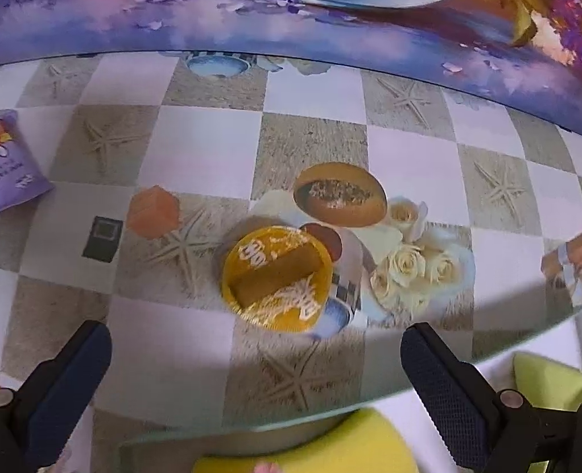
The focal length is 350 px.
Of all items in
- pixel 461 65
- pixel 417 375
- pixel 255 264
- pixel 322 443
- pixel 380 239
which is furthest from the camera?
pixel 461 65

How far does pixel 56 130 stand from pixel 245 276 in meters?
0.17

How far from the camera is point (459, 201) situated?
0.20 metres

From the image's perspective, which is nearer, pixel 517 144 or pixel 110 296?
pixel 110 296

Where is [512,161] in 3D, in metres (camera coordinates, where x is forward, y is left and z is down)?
(0.216, -0.165, -0.052)

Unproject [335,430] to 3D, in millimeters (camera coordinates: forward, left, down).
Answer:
(128, -20, 80)

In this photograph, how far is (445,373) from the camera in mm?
82

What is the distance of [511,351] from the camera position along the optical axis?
0.17 metres

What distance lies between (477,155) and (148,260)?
8.65 inches

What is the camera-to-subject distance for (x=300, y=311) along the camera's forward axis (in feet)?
0.51

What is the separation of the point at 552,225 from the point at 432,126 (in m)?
0.12

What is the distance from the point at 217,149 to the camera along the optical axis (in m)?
0.20

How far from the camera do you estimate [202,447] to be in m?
0.14

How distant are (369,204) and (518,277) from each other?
11.0 centimetres

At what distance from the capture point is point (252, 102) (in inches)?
8.24

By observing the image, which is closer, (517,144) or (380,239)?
(380,239)

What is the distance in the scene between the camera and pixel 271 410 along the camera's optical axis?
15.3 centimetres

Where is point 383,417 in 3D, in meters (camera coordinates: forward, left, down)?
(0.128, -0.040, 0.075)

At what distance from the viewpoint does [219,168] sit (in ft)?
0.63

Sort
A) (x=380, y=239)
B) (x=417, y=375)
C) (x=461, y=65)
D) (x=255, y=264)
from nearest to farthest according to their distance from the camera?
(x=417, y=375) < (x=255, y=264) < (x=380, y=239) < (x=461, y=65)

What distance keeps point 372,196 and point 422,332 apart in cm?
10.9

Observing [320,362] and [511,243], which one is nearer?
[320,362]

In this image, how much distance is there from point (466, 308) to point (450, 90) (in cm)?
16.3
